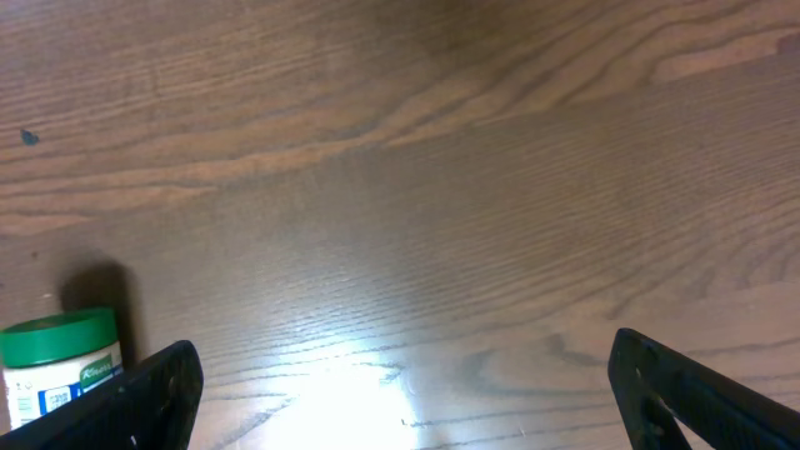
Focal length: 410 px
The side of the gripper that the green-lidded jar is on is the left.
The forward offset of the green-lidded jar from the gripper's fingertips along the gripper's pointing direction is 14.1 centimeters.
